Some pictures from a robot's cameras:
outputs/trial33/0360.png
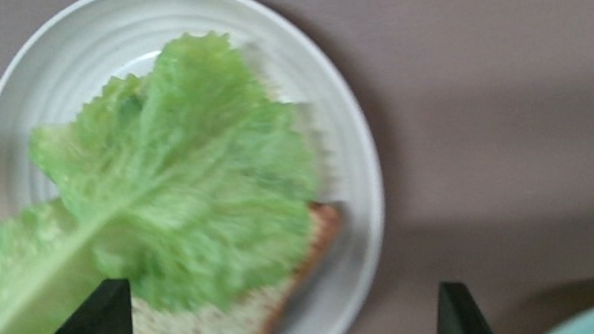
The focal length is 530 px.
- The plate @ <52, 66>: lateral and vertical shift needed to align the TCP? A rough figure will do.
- That's 12 cm left and 7 cm up.
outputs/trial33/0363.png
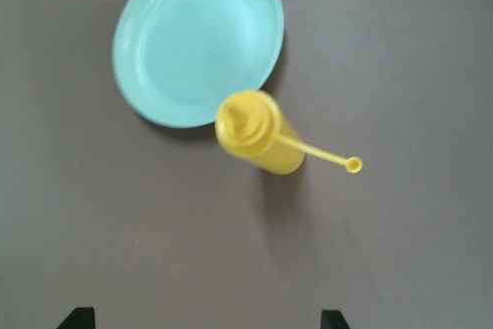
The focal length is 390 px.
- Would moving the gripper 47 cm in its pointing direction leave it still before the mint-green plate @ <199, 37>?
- No.
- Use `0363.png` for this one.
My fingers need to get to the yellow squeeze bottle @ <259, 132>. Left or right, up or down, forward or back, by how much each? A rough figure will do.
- Head 3 cm right, 8 cm up and 10 cm forward.
